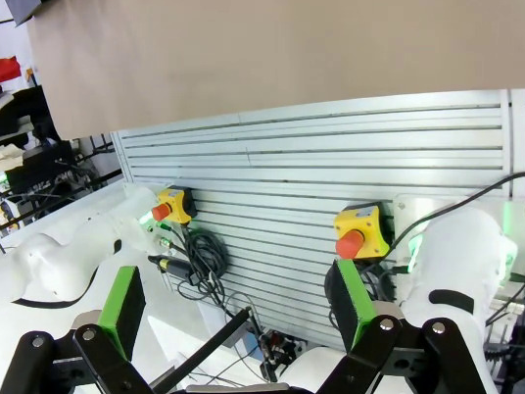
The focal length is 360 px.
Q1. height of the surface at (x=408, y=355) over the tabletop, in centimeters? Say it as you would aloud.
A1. thirty-two centimetres

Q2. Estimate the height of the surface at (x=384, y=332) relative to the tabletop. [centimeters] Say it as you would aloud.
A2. thirty-two centimetres

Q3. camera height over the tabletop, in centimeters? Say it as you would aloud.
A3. thirty-nine centimetres

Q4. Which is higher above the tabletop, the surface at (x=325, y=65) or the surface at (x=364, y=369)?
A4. the surface at (x=364, y=369)

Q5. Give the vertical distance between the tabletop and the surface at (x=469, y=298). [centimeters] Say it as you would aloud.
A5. six centimetres

